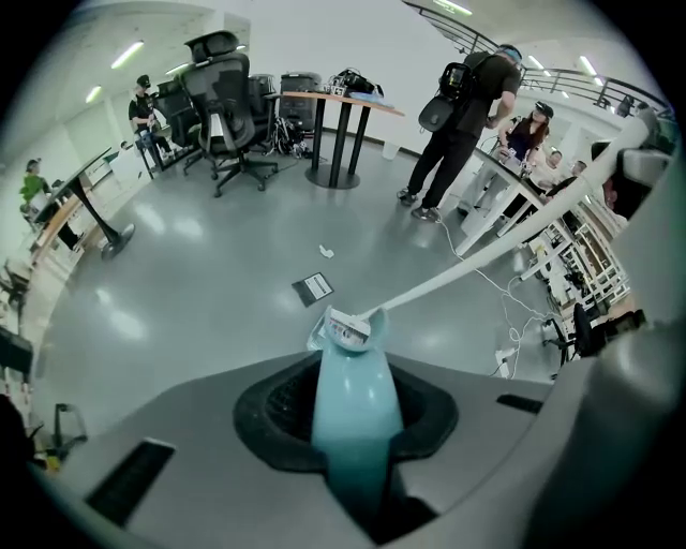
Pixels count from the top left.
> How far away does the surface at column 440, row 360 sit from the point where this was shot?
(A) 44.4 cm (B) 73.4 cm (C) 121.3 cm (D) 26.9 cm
B
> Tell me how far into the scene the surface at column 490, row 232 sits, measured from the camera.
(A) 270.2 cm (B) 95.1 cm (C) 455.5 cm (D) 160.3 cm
D
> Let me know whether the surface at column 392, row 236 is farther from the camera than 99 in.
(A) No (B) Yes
A
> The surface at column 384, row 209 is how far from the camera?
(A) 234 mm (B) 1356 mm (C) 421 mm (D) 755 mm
B
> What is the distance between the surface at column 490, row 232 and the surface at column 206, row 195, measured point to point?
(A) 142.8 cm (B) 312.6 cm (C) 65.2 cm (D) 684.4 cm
B
